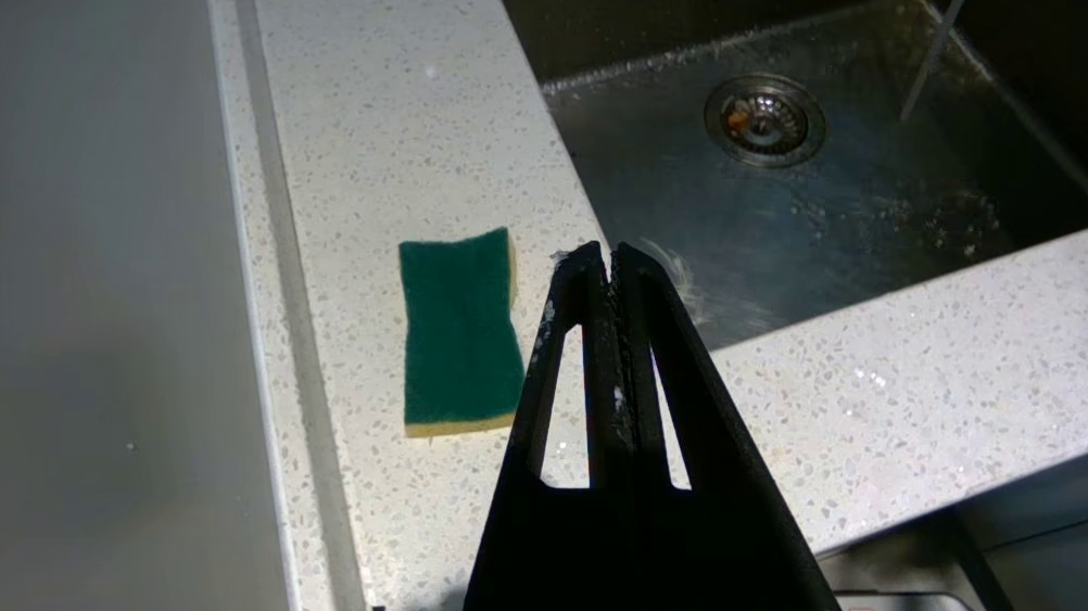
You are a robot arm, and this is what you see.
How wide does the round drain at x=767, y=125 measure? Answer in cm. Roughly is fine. About 12 centimetres, judging by the image.
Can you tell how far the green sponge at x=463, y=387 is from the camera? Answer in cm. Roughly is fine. It's roughly 32 centimetres from the lens.
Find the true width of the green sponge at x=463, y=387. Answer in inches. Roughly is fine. Best guess: 2 inches.
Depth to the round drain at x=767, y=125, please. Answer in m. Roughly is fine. I'd say 0.70 metres.
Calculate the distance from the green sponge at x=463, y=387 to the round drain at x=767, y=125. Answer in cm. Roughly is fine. It's about 51 centimetres.
